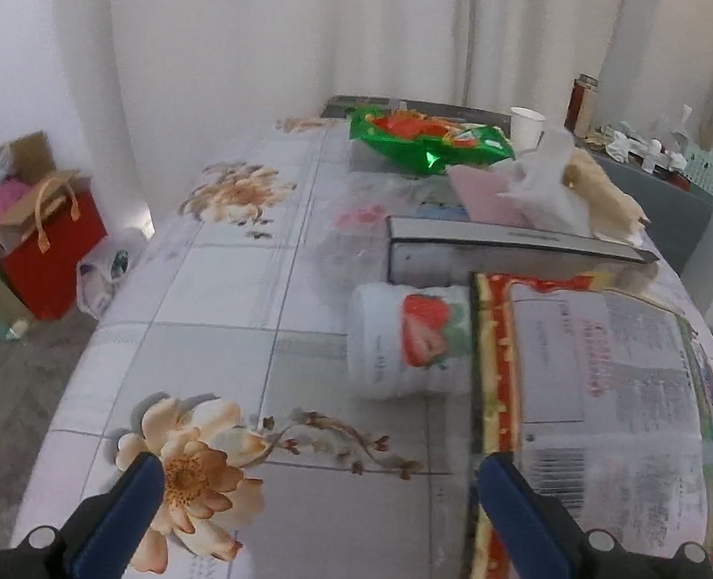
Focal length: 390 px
The surface at 227,474 from the surface at 604,456, distance (inches)? No need to be exact. Say it as you would aloud. -> eight inches
The surface at 604,456 or the surface at 227,474, which one's closer? -> the surface at 604,456
Where along the depth axis is the surface at 451,526, counting from the camera (inches)? No need to be exact. Say it as you would aloud. -> seven inches
Tell me the distance from the viewpoint to the surface at 227,64. Report lengths in inches. No need to be exact. Say it as you would aloud. -> thirty-four inches
How far does the camera sit from the surface at 458,561 (inches)? No need to be exact. Say it as you would aloud. -> six inches
